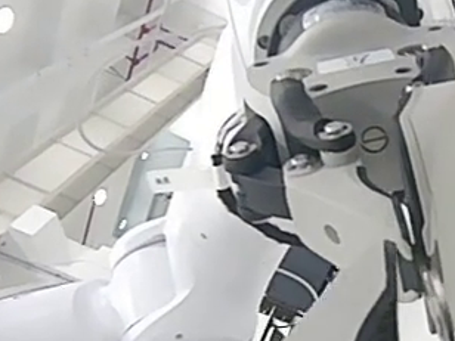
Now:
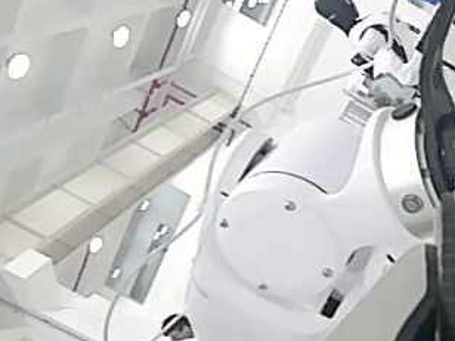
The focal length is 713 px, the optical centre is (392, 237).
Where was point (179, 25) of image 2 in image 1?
out of view
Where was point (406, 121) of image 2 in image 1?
moved
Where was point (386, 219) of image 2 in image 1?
hidden
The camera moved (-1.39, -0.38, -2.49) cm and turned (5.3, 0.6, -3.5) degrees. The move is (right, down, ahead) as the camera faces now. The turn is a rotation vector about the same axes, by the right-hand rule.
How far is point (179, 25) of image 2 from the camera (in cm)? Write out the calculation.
Match in image 1: out of view, so can't triangulate
Depth by eye: about 618.2 cm
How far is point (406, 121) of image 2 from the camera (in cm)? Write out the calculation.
Match in image 1: it moved, so can't triangulate
Depth by eye: about 37.7 cm
